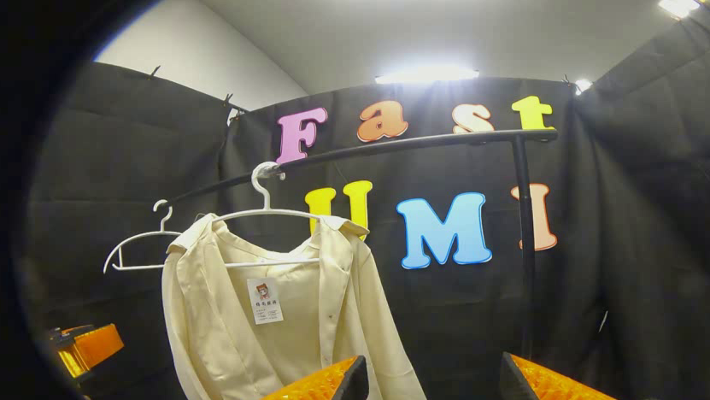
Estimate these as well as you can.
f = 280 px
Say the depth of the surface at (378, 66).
approx. 2624mm
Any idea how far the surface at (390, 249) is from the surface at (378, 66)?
approx. 2451mm
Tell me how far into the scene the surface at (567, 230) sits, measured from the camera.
approx. 810mm
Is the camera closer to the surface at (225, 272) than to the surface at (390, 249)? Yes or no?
yes
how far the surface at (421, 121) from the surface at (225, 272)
approx. 1011mm
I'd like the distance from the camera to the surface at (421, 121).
approx. 1120mm
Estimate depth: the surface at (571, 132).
approx. 876mm
